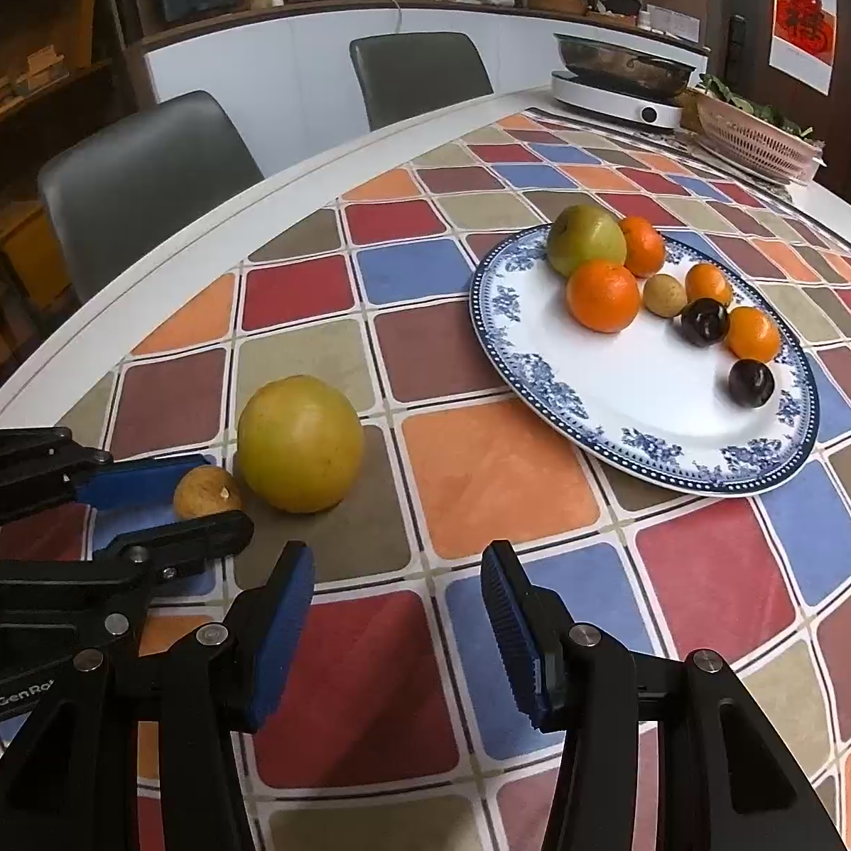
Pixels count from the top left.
Prompt: Okay, the big yellow-green fruit seen at x=297, y=430 versus the blue-rimmed white plate: which one's closer to the camera?
Response: The big yellow-green fruit is closer.

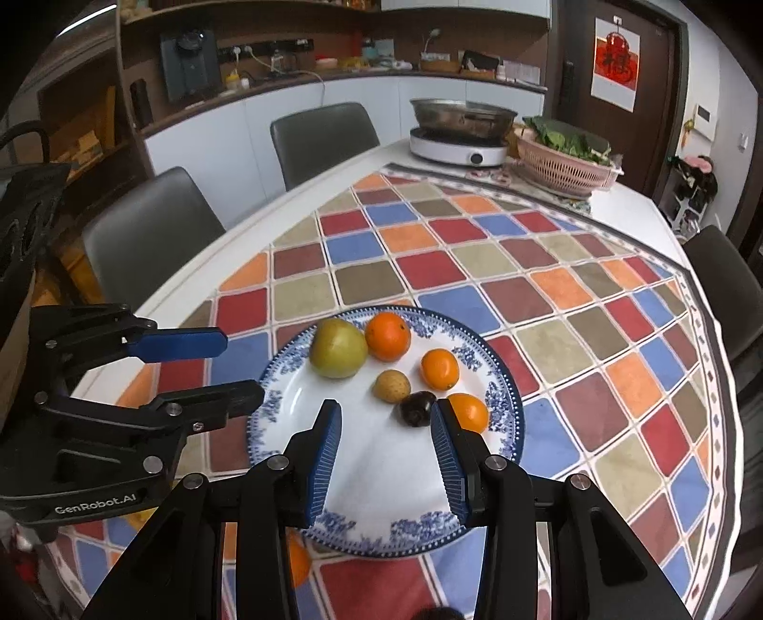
Prompt: Okay, the blue-and-white plate versus the small rough yellow fruit seen at x=393, y=386: which one's closer to the camera?
Response: The blue-and-white plate is closer.

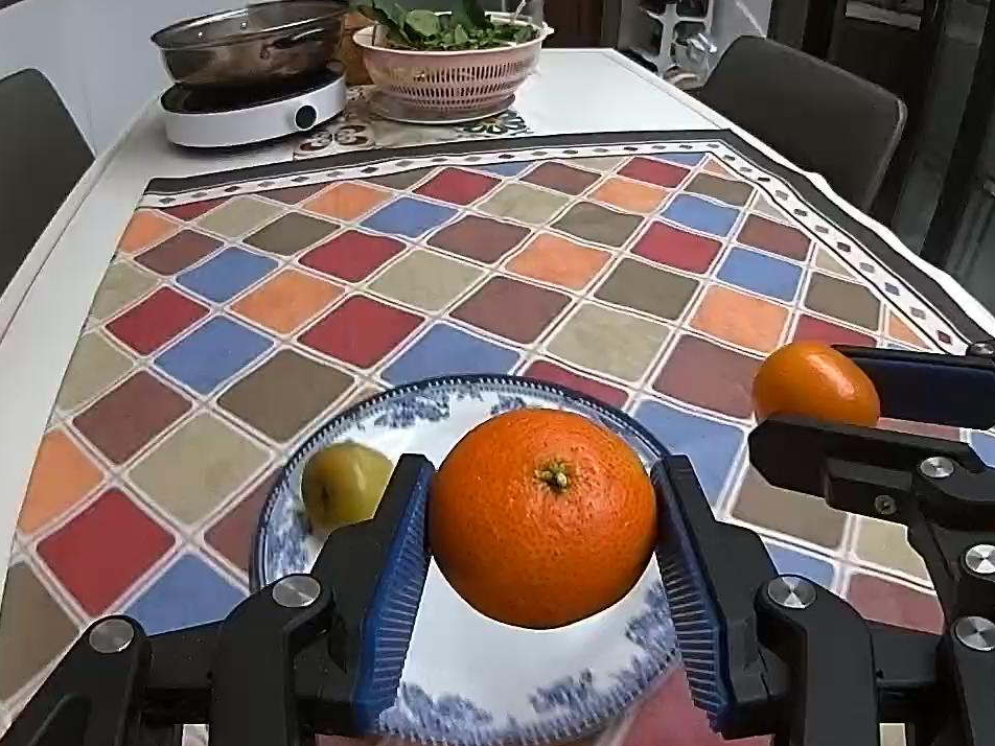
Prompt: Okay, the yellow-green fruit seen at x=343, y=483 versus the orange seen at x=540, y=502: which one's closer to the camera?
Response: The orange is closer.

